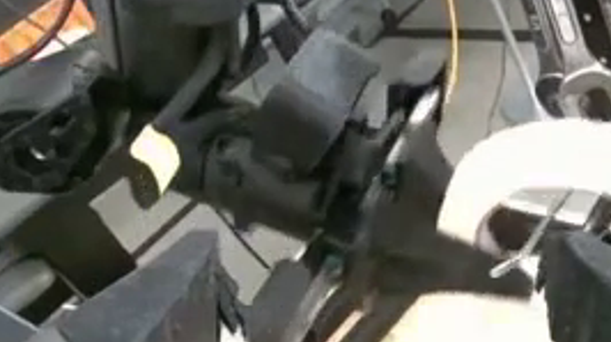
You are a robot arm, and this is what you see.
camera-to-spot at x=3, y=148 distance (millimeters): 381
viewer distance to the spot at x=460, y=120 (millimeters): 2484
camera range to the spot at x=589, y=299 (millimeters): 89
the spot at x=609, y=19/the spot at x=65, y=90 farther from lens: spot at x=65, y=90
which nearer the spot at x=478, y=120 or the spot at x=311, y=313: spot at x=311, y=313
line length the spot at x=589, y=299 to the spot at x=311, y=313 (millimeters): 222
